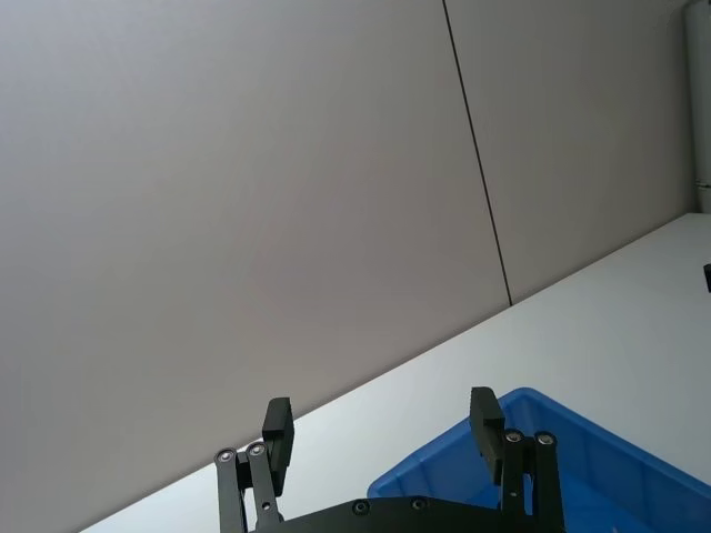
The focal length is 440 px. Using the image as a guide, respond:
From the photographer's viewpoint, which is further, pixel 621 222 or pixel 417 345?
pixel 621 222

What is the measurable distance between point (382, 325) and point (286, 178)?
0.241 metres

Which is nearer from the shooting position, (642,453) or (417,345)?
(642,453)

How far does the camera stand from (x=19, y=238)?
434mm

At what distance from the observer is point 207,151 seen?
0.488 m

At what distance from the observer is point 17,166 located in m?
0.423

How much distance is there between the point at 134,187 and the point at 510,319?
20.83 inches

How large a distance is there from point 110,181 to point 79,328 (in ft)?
0.528

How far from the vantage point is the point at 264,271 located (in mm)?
535

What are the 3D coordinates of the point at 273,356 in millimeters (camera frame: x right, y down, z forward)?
(-106, 124, 558)

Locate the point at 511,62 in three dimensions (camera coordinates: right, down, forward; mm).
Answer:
(216, -276, 610)

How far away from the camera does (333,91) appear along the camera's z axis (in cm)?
53.0

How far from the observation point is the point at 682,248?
68.6cm

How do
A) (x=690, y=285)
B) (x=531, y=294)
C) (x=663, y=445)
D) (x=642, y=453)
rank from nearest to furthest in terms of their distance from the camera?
1. (x=642, y=453)
2. (x=663, y=445)
3. (x=690, y=285)
4. (x=531, y=294)

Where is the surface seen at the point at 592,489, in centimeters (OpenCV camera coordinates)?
(19.2, 18.7, 35.4)

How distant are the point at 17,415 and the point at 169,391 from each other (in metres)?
0.148

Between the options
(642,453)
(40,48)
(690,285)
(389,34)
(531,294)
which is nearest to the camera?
(642,453)

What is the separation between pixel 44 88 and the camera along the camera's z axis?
1.388 ft

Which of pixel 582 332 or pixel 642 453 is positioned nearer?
pixel 642 453

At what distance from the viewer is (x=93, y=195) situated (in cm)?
45.2

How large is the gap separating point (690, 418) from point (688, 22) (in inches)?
24.98

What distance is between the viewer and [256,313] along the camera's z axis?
53.9 centimetres

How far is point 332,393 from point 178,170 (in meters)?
0.347
